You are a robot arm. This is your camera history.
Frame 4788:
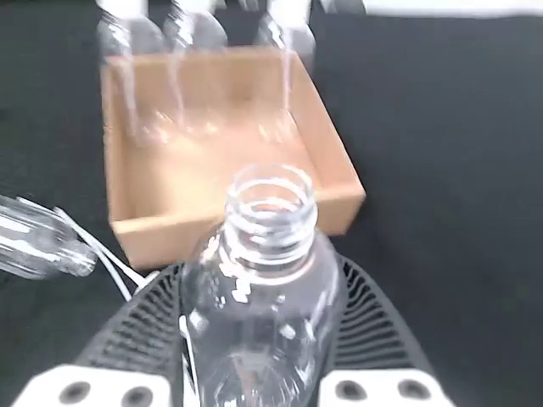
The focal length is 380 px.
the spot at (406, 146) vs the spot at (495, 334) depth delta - 3.2 inches
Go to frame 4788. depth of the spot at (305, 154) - 12.1 inches
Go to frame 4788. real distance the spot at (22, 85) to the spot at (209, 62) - 6.9 inches
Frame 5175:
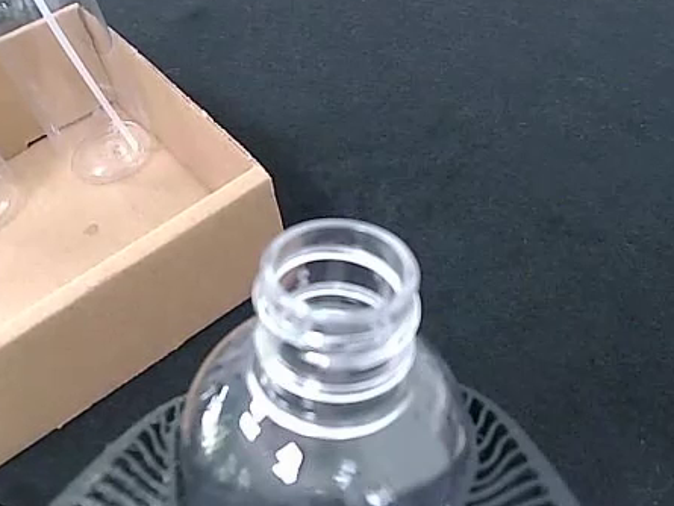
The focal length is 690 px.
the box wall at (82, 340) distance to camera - 8.1 inches
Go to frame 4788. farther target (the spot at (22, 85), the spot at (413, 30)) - the spot at (413, 30)
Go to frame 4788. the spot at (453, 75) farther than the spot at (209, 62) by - 4.3 inches
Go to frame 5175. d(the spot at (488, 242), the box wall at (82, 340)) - 5.6 inches
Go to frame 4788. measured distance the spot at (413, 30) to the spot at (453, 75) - 2.9 inches
